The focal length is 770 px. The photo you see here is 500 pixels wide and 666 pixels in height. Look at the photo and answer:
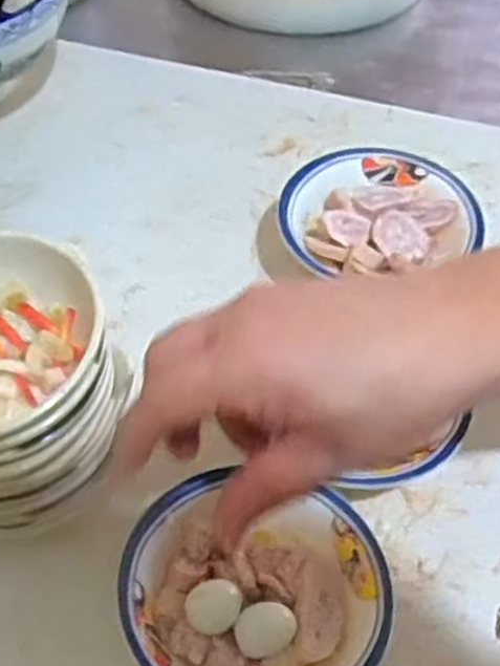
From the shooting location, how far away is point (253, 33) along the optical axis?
3.882ft

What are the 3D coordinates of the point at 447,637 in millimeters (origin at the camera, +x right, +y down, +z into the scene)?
(99, 154, 382)

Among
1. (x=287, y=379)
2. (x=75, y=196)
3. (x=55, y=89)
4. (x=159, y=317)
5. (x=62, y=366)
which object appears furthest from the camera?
(x=55, y=89)

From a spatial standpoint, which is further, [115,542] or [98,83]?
[98,83]

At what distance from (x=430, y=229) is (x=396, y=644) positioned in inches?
10.78

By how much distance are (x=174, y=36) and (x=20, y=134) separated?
2.211 feet

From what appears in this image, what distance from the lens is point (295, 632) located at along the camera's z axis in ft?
1.139

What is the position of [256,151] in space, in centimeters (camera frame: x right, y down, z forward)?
(0.3, -13.5, 61.0)

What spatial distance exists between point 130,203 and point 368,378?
331mm

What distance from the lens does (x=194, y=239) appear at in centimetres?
54.8

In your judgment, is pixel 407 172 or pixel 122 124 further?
pixel 122 124

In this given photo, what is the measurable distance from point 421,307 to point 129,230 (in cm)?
29.9

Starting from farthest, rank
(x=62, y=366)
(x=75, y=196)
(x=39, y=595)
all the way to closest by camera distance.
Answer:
1. (x=75, y=196)
2. (x=39, y=595)
3. (x=62, y=366)

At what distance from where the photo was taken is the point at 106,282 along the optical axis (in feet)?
1.705

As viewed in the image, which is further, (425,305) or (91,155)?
(91,155)

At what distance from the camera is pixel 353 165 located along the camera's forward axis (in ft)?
1.810

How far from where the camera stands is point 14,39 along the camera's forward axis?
53.5cm

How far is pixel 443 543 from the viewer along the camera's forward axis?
0.414 m

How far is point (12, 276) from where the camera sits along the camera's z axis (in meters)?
0.354

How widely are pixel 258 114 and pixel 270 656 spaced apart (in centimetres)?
43.4

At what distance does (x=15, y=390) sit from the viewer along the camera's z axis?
33.1 centimetres

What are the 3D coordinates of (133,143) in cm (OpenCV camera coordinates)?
(-9.1, -14.3, 60.6)

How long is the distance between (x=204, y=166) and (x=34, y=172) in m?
0.127
